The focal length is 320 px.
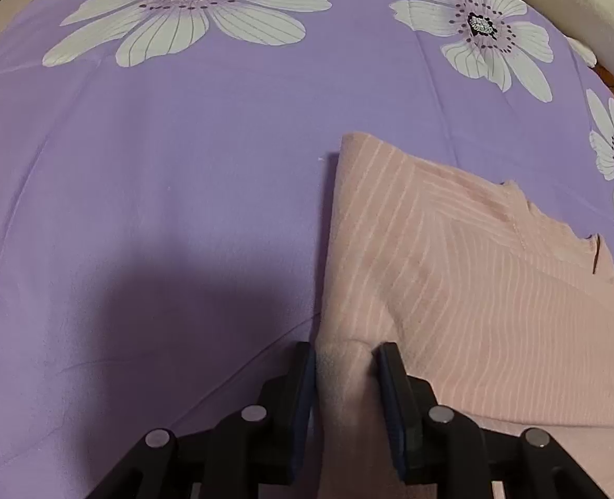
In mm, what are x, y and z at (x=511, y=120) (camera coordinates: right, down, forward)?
(179, -122, 230)

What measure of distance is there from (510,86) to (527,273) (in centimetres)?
22.9

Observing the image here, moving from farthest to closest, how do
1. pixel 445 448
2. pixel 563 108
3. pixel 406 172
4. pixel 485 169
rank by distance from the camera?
pixel 563 108, pixel 485 169, pixel 406 172, pixel 445 448

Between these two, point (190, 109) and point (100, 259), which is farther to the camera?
point (190, 109)

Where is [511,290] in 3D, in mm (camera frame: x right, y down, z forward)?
(106, 20, 141)

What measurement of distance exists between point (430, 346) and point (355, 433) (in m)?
0.047

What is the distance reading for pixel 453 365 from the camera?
11.5cm

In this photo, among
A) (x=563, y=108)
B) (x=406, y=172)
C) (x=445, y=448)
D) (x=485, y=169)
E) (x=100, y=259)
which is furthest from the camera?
(x=563, y=108)

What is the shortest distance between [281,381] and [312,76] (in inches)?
6.94

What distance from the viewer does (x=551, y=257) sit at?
16.4cm

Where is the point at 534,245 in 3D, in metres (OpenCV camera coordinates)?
(0.140, -0.005, 0.163)

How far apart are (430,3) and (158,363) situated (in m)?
0.433

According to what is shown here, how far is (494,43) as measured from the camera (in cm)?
27.4

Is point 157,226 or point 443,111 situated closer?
point 157,226

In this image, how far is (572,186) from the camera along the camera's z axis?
224mm

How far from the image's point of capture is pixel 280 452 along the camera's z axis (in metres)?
0.065

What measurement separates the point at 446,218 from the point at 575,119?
0.318 meters

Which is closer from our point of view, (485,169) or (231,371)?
(231,371)

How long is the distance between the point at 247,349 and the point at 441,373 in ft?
0.247

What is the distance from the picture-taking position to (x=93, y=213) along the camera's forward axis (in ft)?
0.374

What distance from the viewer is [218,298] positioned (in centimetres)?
11.4

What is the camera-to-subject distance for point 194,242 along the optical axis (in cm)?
12.0

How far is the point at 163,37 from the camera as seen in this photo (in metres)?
0.169
